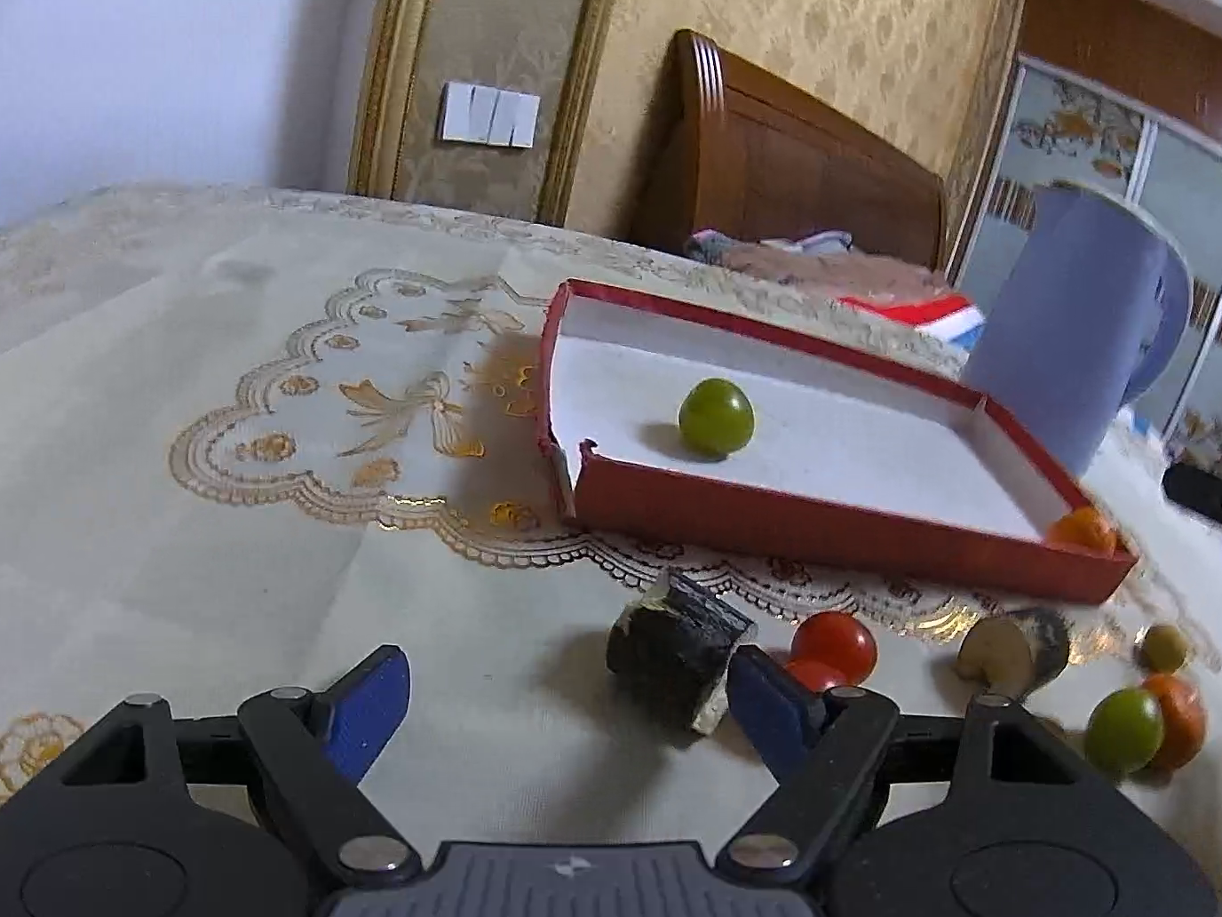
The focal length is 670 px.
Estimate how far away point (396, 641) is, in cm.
17.7
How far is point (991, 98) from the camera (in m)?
2.161
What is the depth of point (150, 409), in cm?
24.0
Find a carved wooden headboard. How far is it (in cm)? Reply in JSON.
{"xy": [756, 157], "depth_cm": 129.3}
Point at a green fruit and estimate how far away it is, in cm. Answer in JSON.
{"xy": [717, 414], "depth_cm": 29.0}
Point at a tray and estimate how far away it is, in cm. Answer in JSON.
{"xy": [869, 466], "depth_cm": 33.9}
